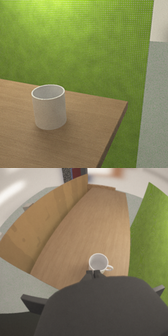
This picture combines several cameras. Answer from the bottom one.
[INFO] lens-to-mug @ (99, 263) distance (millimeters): 474
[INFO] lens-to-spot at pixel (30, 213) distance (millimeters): 433
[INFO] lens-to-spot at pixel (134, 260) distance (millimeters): 1058
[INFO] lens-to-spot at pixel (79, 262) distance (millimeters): 488
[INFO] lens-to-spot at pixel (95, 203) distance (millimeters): 822
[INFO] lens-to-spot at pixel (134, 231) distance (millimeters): 1343
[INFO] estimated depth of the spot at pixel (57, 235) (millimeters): 600
